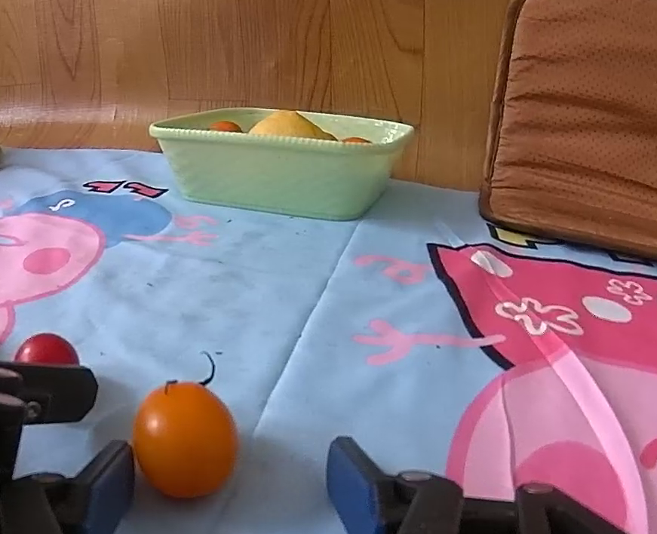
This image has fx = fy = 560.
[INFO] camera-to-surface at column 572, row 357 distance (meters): 0.215
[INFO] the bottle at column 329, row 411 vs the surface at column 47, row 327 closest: no bottle visible
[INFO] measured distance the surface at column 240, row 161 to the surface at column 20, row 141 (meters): 0.392
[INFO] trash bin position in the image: not in frame
